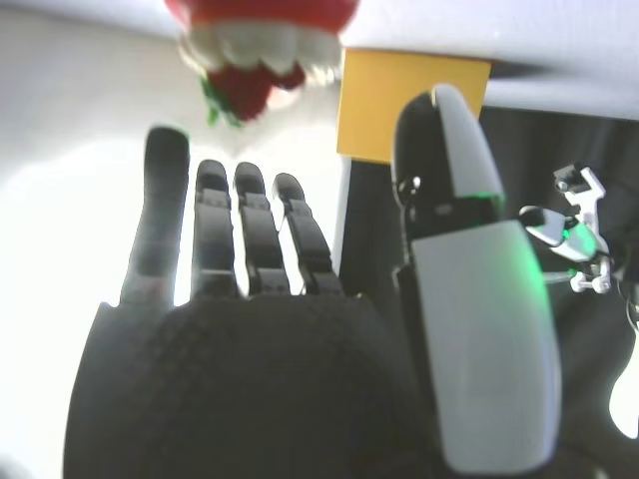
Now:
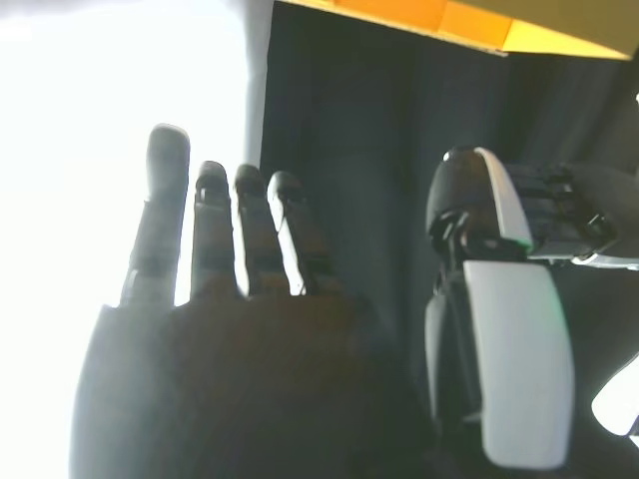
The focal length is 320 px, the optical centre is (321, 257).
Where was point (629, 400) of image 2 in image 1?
[631, 398]
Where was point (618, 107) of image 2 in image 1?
[614, 168]
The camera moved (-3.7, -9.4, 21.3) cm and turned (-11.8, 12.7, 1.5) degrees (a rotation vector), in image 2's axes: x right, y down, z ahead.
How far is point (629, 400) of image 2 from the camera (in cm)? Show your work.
Match in image 1: (631, 398)
Lens distortion: too large to triangulate
Depth by eye ≈ 41.2 cm
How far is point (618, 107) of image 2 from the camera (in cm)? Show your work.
Match in image 1: (614, 168)
Lens distortion: too large to triangulate
Depth by eye ≈ 52.0 cm
